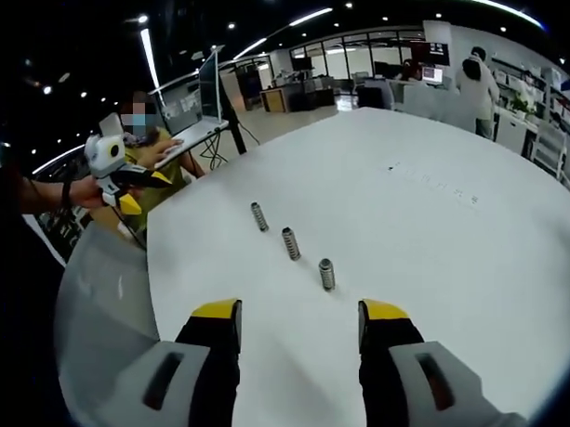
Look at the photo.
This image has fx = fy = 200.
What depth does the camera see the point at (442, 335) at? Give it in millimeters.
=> 140
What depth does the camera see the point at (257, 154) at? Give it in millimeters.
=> 670
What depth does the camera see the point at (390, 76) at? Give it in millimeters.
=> 3558
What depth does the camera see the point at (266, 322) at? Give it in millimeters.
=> 223
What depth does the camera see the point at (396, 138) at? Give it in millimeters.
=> 549
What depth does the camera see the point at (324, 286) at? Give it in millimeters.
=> 240
